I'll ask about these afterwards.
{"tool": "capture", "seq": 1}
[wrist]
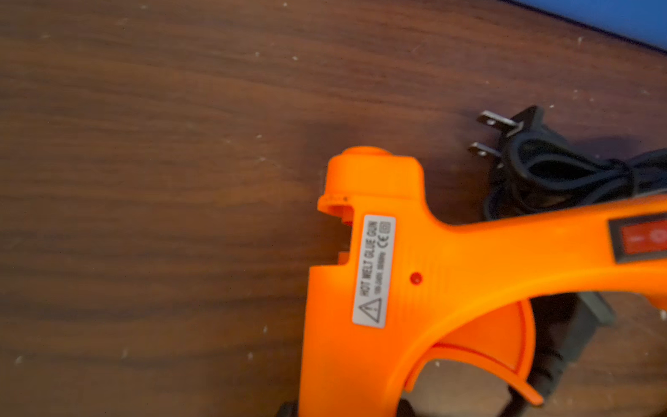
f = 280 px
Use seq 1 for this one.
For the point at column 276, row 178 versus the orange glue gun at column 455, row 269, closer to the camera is the orange glue gun at column 455, row 269.
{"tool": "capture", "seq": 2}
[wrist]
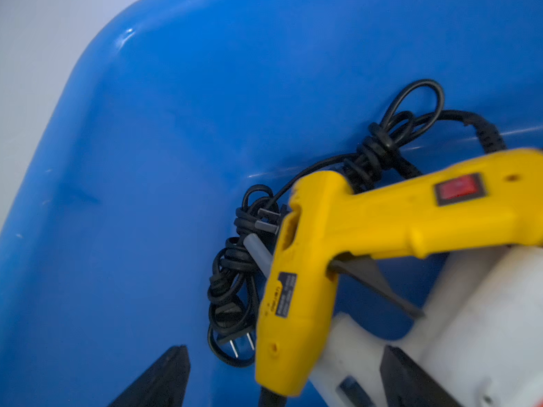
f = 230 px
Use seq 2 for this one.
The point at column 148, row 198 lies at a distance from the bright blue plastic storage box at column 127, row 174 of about 0.015 metres.
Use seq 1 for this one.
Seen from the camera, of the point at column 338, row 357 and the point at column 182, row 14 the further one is the point at column 182, row 14.
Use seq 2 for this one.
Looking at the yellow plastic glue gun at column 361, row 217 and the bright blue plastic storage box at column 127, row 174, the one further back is the bright blue plastic storage box.
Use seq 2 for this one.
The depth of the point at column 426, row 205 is 0.076 metres.
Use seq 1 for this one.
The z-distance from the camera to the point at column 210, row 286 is 0.102 metres.
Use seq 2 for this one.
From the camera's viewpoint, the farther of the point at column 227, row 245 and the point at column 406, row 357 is the point at column 227, row 245.
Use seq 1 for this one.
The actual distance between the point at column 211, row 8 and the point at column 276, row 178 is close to 0.071 metres.
